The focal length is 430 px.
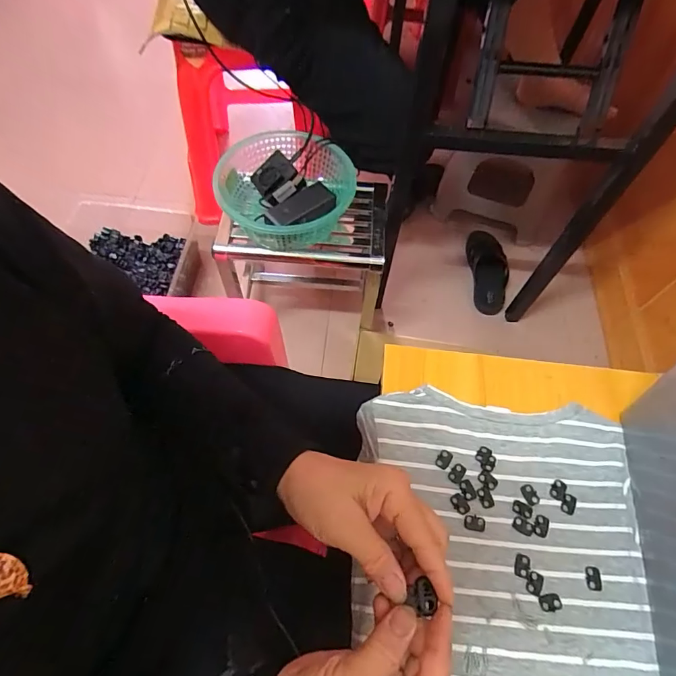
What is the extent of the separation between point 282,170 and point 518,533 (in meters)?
0.677

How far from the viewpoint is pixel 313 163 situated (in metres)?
0.830

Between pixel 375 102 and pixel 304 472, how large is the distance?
0.790m

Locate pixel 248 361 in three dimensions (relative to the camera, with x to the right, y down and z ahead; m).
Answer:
(-0.109, 0.029, 0.520)

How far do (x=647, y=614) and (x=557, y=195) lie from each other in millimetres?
956

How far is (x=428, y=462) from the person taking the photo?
1.346 ft

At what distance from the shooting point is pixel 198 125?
0.993 m

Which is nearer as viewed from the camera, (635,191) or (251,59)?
(251,59)

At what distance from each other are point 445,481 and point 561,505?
108 mm

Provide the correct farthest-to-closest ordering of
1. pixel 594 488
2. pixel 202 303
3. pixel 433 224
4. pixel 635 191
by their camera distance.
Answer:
1. pixel 433 224
2. pixel 635 191
3. pixel 202 303
4. pixel 594 488

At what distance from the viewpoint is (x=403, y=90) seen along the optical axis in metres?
0.812

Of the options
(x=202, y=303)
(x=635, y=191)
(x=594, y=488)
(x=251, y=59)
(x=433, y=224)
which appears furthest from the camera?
(x=433, y=224)

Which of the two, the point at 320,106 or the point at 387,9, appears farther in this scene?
the point at 387,9

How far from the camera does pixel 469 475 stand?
404mm

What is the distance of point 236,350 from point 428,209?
899 millimetres

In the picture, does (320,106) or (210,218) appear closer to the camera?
(320,106)

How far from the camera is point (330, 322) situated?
1.070 meters

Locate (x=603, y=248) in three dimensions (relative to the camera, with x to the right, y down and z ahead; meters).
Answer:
(0.649, -0.218, 1.042)

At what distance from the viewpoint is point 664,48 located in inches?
40.16

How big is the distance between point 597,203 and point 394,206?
579 mm

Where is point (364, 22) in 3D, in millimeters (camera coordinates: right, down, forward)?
(50, -590, 797)

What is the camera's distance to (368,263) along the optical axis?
788 millimetres

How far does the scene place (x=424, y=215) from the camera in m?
1.215
